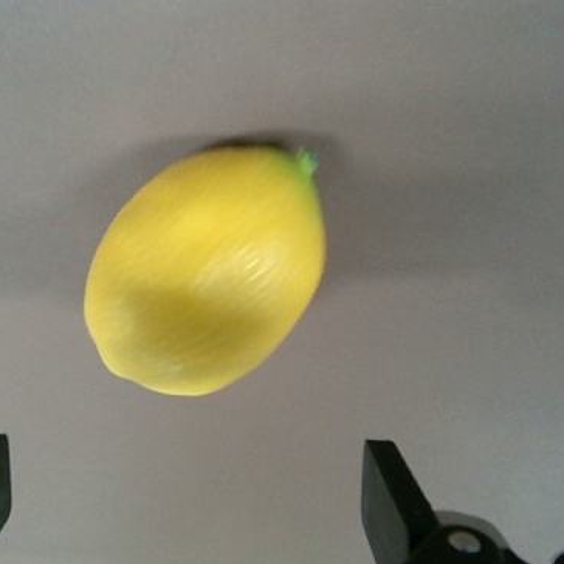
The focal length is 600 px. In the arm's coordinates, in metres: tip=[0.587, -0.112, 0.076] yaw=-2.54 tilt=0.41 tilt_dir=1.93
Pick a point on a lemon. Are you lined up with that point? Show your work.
Lemon: at (208, 271)
Going straight down, the gripper lands at: (216, 316)
Offset right in the image ≈ 0.004 m
Offset up in the image ≈ 0.046 m
Image right, in the arm's axes = (cos(yaw), sin(yaw)) = (cos(-2.54), sin(-2.54)) = (-0.824, -0.566)
Image up, in the arm's axes = (-sin(yaw), cos(yaw)) = (0.566, -0.824)
Move = offset right * image right + offset up * image up = 0.004 * (-0.824, -0.566) + 0.046 * (0.566, -0.824) = (0.023, -0.040) m
Goal = tip + move = (0.587, -0.112) + (0.023, -0.040) = (0.610, -0.152) m
Length of the move = sqrt(0.023^2 + (-0.040)^2) = 0.046 m
Lined up (within 0.02 m)? 0.046 >= 0.02, so no
